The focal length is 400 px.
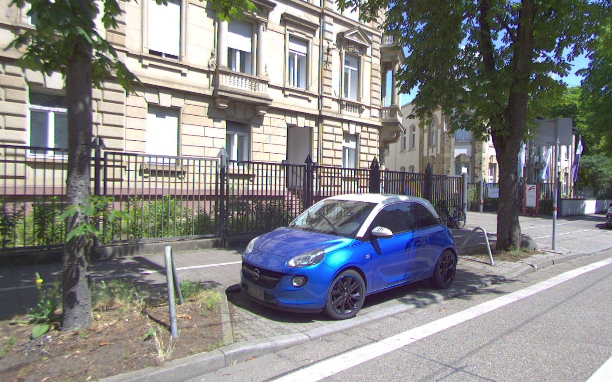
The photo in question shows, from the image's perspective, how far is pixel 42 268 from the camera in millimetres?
6624

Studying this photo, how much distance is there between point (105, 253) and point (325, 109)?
42.2 feet

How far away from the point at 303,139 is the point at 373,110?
14.1ft

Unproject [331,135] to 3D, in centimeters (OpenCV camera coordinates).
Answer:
(124, -255, 1885)

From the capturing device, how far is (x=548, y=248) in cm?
1003

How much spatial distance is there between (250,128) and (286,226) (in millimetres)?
10993

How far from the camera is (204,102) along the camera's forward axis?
15.1 m

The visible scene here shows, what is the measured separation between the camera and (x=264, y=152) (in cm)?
1676

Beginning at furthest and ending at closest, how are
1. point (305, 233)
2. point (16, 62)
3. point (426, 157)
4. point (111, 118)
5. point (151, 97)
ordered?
point (426, 157) > point (151, 97) > point (111, 118) > point (305, 233) > point (16, 62)

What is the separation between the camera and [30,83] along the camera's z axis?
1163cm

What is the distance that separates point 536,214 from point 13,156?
79.0ft

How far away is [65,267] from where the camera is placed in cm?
668

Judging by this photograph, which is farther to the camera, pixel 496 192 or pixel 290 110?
pixel 496 192

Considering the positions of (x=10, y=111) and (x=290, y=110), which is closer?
(x=10, y=111)

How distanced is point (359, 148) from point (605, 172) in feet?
126

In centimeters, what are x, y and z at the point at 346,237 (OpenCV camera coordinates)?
(51, 57, 496)

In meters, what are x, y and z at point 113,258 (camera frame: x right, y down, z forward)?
(-3.56, 1.21, 7.48)

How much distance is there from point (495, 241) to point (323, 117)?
1042cm

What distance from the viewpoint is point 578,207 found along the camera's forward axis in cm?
2399

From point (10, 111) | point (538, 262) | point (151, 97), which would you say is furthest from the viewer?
point (151, 97)

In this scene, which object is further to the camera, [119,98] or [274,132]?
[274,132]

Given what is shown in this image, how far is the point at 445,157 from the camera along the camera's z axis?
29.3m

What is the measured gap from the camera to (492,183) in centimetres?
3026
